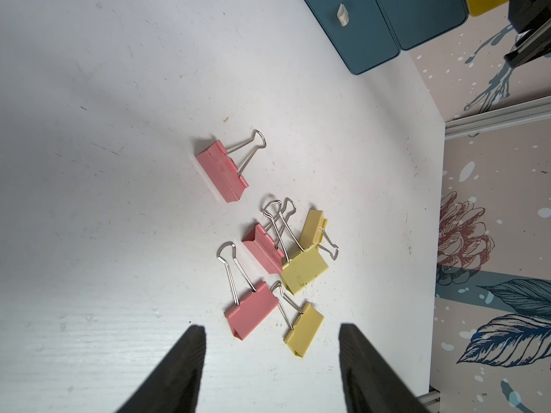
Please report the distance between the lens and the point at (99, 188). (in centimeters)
I'd estimate 16.3 centimeters.
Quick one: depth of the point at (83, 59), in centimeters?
Roughly 15.9 centimeters.
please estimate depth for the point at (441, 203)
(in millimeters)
The point at (441, 203) sits about 741 millimeters away.
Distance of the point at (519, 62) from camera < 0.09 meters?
no
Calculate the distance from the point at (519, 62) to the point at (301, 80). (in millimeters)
Estimated: 208 millimeters.
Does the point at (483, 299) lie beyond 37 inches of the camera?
no
